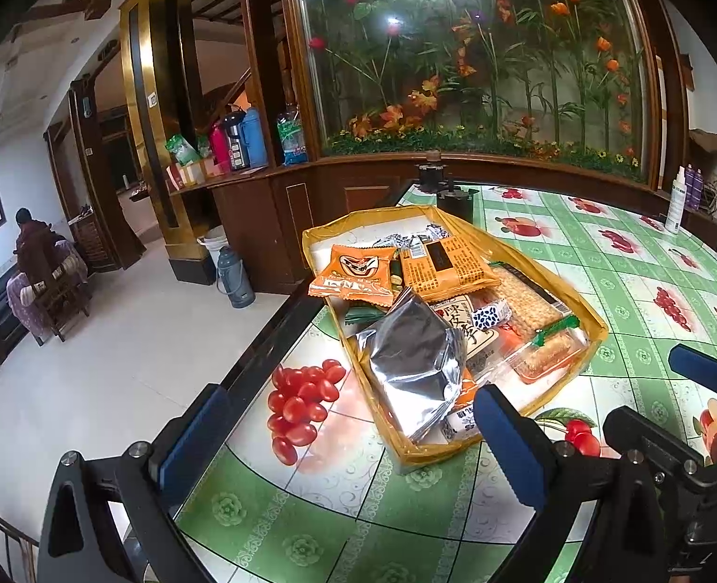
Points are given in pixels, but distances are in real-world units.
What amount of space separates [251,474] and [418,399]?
0.12 metres

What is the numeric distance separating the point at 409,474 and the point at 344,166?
1392mm

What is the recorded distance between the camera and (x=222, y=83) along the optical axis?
1.48 metres

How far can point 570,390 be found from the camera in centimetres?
17.2

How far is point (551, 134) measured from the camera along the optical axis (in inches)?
39.31

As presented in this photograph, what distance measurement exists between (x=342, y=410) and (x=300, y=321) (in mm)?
103

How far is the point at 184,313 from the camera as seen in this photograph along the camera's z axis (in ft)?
5.62

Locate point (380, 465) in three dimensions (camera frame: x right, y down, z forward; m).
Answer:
(0.014, 0.107, 0.156)

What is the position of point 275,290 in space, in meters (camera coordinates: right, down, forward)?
(-0.503, -0.006, 1.728)

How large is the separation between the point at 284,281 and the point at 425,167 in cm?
124.0

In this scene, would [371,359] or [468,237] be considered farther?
[468,237]

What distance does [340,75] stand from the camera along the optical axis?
1137 mm

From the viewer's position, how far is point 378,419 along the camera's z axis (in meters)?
0.15

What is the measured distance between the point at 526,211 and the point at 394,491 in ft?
1.76

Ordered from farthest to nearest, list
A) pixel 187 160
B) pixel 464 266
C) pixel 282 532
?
pixel 187 160
pixel 464 266
pixel 282 532

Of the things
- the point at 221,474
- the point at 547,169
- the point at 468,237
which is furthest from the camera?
the point at 547,169

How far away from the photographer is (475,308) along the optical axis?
0.21 meters

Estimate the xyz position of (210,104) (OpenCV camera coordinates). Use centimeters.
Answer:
(-105.0, -135.8, 157.7)

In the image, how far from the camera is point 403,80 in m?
1.07

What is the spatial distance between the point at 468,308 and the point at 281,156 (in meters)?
1.50

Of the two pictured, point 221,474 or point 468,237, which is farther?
point 468,237

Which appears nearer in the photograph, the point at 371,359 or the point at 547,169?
the point at 371,359

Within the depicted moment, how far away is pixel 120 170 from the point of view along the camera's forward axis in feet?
9.33
